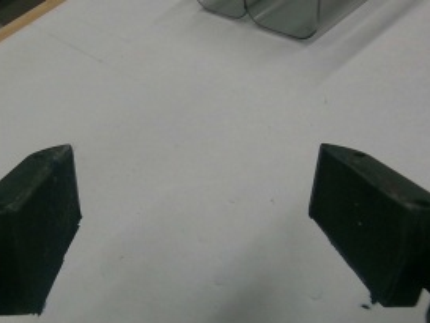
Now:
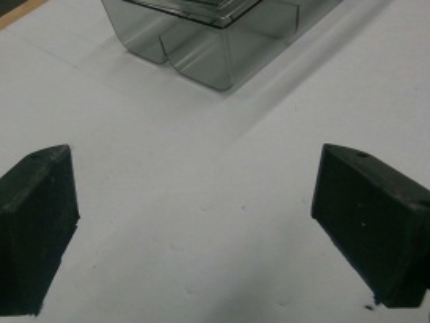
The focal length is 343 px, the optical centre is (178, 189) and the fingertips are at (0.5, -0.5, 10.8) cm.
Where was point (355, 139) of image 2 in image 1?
[389, 132]
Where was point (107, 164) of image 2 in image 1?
[133, 156]
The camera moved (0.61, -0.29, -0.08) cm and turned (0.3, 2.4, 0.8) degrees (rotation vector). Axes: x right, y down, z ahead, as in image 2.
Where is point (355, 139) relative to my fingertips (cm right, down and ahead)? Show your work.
In image 1: (389, 132)
Lens distortion: small
Without the rotation = (389, 132) rotated by (-0.3, -2.4, -0.8) degrees = (369, 132)
Shift in x = 369 − 355 = 14 px
Pixels from centre = 369 − 178 = 191 px
Depth = (focal length × move right − pixels from centre × move ahead) ÷ shift = (343 × 0.61 − 191 × (-0.08)) ÷ 14 = (209.23 − (-15.28)) ÷ 14 = 224.51 ÷ 14 = 16.0 cm
Right of the camera = (x − centre x) × depth ÷ focal length = (355 − 178) × 16.0 ÷ 343 = 8.3 cm
Down from the camera = (y − centre y) × depth ÷ focal length = (139 − 189) × 16.0 ÷ 343 = -2.3 cm
From the fingertips = (right, down, depth) − fingertips = (8.3, -2.3, 16.0) − (0.5, -0.5, 10.8) = (7.8, -1.8, 5.2) cm
If I closed now, would that point be between the fingertips? no
